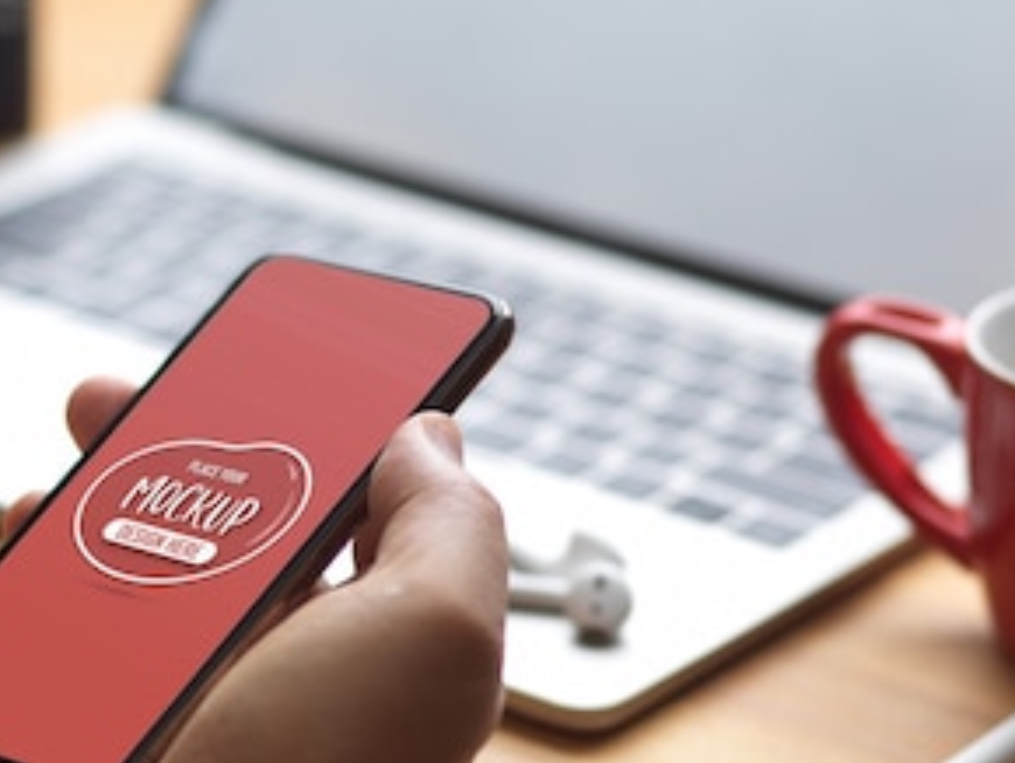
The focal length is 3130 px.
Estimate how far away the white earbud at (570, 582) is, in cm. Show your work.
Edge pixels: (508, 593), (634, 593)
Physical size ≈ 3.5 cm
Size in the image = 634 - 508 = 126 px
Distance from the camera = focal length × physical size / size in the image = 3130 × 3.5 / 126 = 86.9 cm
